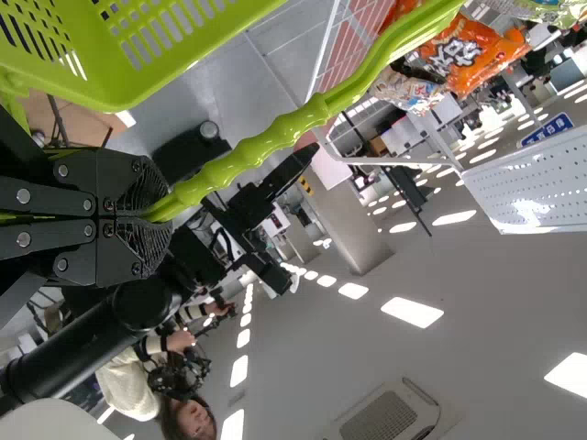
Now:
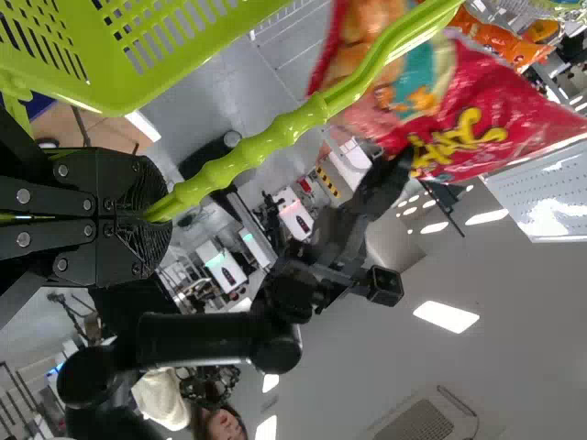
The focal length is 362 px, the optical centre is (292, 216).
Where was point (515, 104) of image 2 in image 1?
moved
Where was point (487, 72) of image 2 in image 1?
moved
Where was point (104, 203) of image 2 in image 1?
on the gripper
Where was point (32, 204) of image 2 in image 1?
on the gripper
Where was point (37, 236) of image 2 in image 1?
on the gripper
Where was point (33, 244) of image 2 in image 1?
on the gripper
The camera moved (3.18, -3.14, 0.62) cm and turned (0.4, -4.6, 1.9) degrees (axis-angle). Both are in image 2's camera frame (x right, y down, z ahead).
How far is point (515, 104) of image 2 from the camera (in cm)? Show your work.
Same point in image 1: it moved, so can't triangulate
Depth ≈ 29.5 cm
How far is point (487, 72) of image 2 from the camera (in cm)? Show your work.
Same point in image 1: it moved, so can't triangulate
Depth ≈ 29.3 cm
